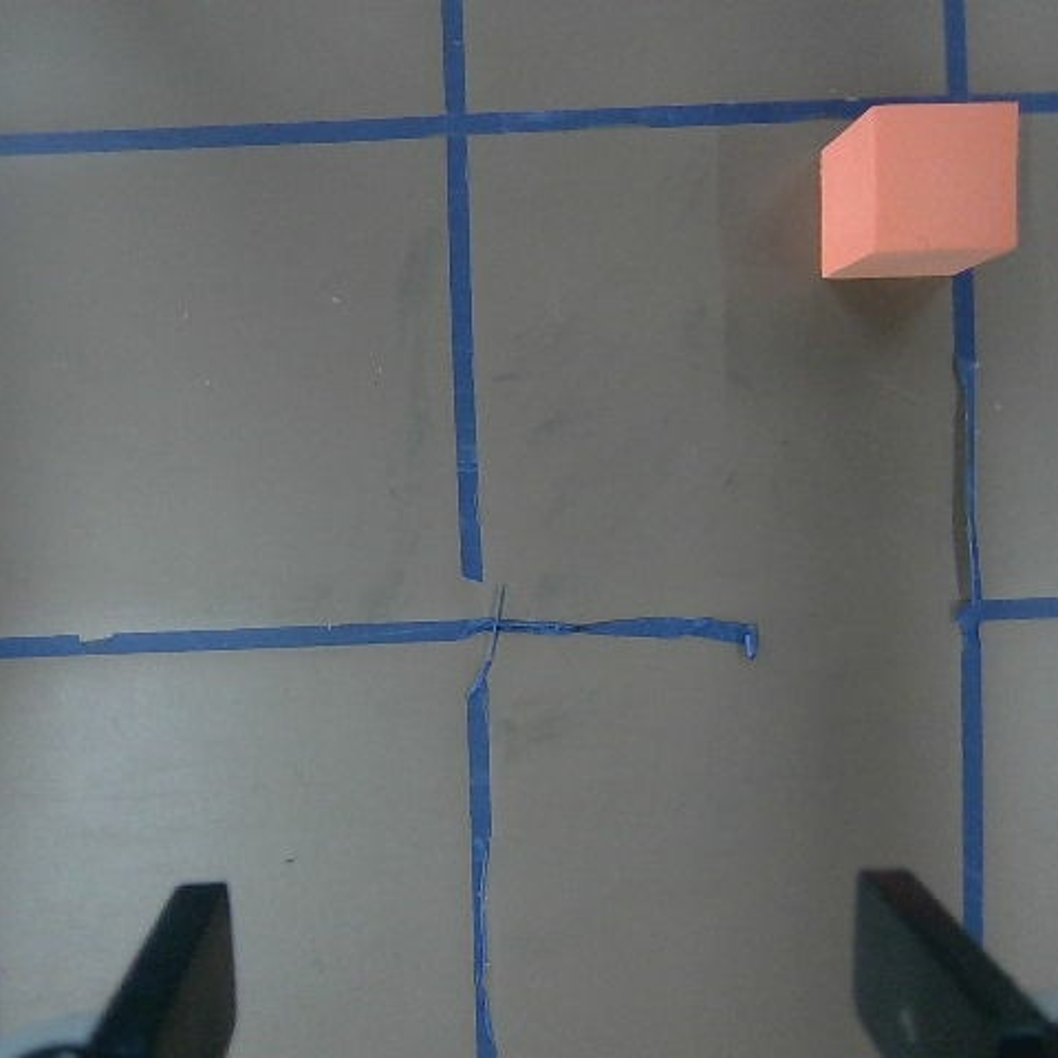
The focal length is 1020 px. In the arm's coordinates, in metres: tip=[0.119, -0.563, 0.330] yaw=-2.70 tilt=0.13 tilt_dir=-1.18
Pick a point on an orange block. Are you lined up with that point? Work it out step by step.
Orange block: at (920, 192)
Going straight down, the gripper lands at: (489, 667)
Offset right in the picture ≈ 0.181 m
Offset up in the picture ≈ 0.201 m
Picture right, in the arm's axes = (cos(yaw), sin(yaw)) = (cos(-2.70), sin(-2.70)) = (-0.904, -0.427)
Picture up, in the arm's axes = (-sin(yaw), cos(yaw)) = (0.427, -0.904)
Move = offset right × picture right + offset up × picture up = 0.181 × (-0.904, -0.427) + 0.201 × (0.427, -0.904) = (-0.078, -0.259) m
Target = tip + move = (0.119, -0.563) + (-0.078, -0.259) = (0.041, -0.822) m
Length of the move = √((-0.078)² + (-0.259)²) = 0.270 m
Lined up (within 0.02 m)? 0.270 ≥ 0.02, so no
